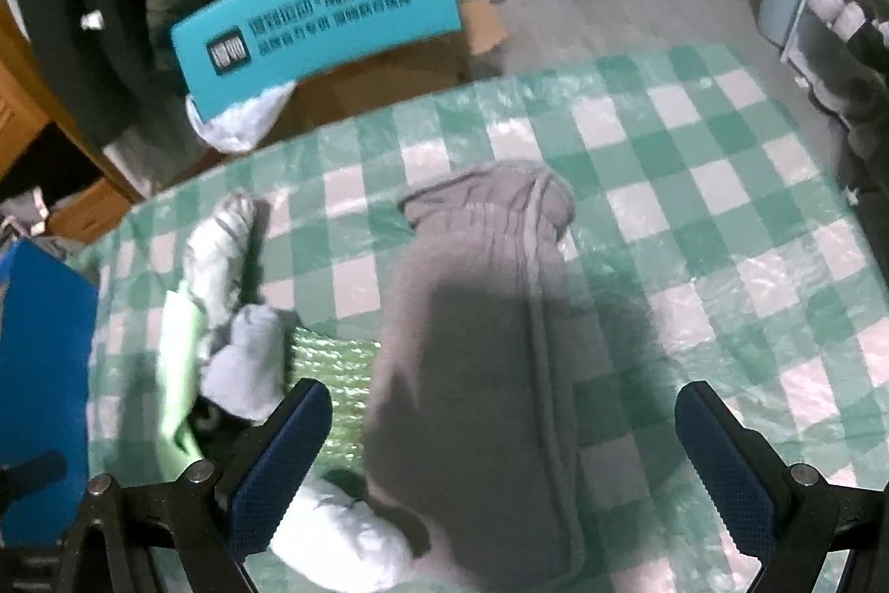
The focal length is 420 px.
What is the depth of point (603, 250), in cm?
23.9
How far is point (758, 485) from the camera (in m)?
0.060
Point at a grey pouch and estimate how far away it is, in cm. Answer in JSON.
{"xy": [480, 385], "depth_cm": 17.6}
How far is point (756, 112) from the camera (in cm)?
24.8
